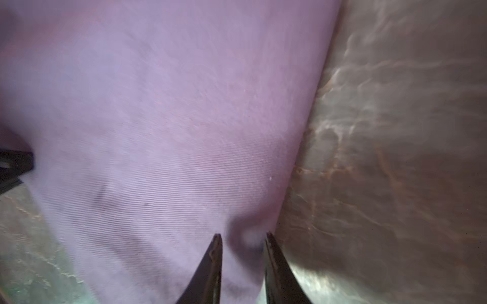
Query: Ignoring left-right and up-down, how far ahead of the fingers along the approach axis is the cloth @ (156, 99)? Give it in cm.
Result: Roughly 4.9 centimeters.
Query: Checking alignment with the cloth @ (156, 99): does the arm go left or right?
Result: For the cloth @ (156, 99), it's left.
